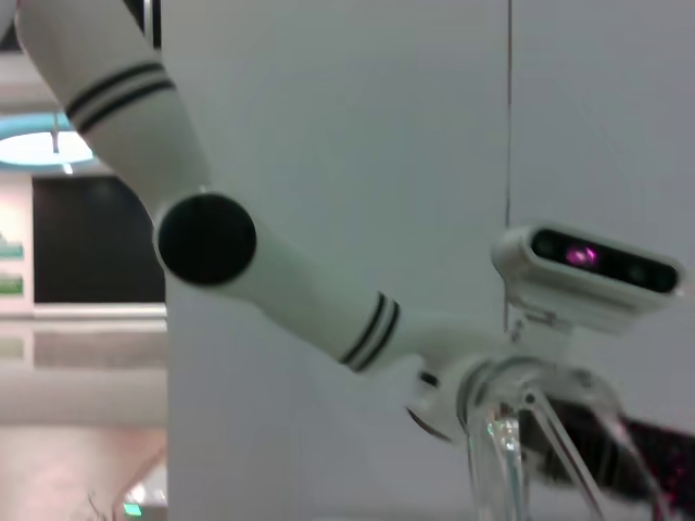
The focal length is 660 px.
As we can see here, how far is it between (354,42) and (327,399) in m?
0.402

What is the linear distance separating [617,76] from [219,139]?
43.7 cm

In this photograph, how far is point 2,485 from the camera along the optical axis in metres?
3.083

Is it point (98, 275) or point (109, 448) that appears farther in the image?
point (98, 275)

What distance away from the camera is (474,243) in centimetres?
73.0

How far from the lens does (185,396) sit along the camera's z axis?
2.524 ft

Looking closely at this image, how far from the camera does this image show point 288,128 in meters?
0.736

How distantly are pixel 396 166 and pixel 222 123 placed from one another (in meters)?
0.202

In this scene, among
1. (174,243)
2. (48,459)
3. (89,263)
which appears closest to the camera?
(174,243)

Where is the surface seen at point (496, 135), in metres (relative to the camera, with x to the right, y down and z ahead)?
(0.155, -0.140, 0.721)

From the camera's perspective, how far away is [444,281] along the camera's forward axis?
2.413 ft

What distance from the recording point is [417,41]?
0.721 meters

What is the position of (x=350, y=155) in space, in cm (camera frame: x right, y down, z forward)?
(-0.5, -12.0, 73.3)

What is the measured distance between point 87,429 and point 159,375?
1.339m

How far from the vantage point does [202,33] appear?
735 millimetres

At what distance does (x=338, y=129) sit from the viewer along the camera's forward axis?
0.732 meters

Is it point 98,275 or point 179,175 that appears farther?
point 98,275

